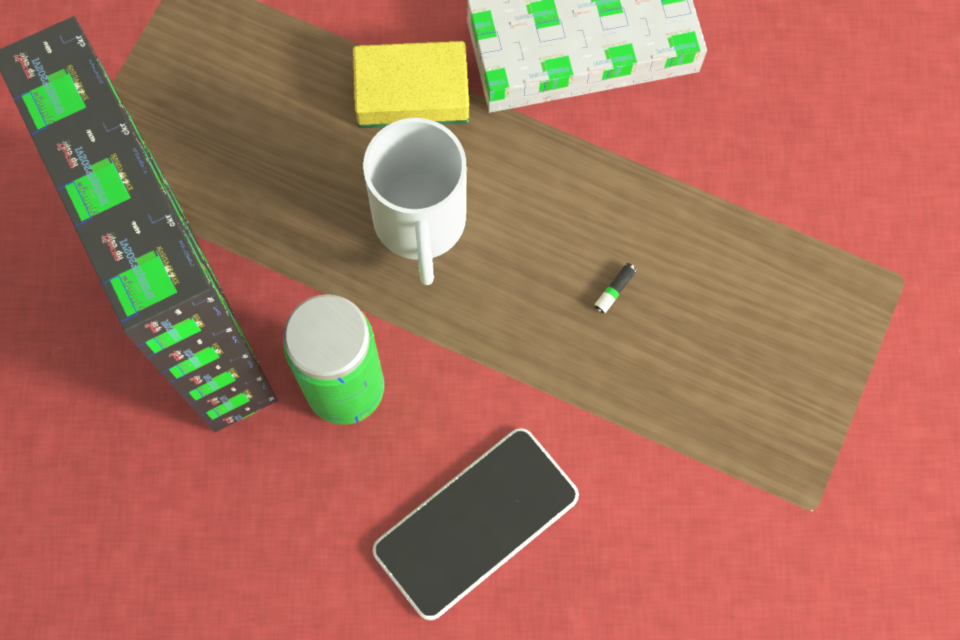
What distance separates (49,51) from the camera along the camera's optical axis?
781 mm

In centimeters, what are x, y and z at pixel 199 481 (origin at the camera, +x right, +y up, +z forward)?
(-21.1, -12.1, 99.8)

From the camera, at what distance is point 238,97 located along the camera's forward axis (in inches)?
42.75

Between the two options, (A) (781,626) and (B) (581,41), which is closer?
(A) (781,626)

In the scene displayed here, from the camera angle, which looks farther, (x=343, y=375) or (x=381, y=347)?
(x=381, y=347)

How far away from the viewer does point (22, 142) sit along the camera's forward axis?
42.22 inches

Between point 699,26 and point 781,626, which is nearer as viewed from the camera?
point 781,626

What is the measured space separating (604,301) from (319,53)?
1.035 ft

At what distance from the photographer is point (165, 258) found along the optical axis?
0.747 metres

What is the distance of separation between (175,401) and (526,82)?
1.212 ft

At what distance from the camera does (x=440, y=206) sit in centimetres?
95.2

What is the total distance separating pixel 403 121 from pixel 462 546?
31.5 cm

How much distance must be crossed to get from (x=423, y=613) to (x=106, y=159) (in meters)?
0.406

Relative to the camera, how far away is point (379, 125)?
42.35 inches

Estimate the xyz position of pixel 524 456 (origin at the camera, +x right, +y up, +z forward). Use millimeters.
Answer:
(33, -103, 998)

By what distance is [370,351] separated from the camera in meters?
0.889

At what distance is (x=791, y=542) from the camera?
3.253 ft
